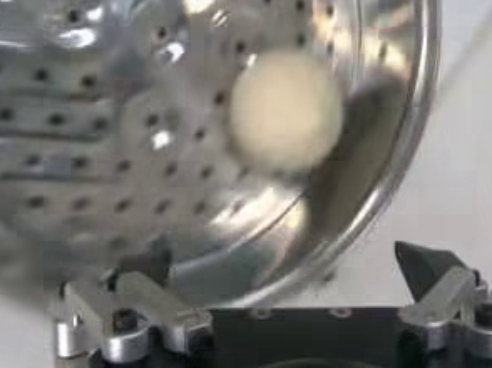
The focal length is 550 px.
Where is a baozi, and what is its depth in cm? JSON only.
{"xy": [287, 111], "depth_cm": 32.6}
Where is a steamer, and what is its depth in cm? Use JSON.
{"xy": [22, 30], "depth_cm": 28.9}
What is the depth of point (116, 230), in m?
0.33
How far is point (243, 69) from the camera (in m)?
0.35
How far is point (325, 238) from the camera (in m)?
0.32
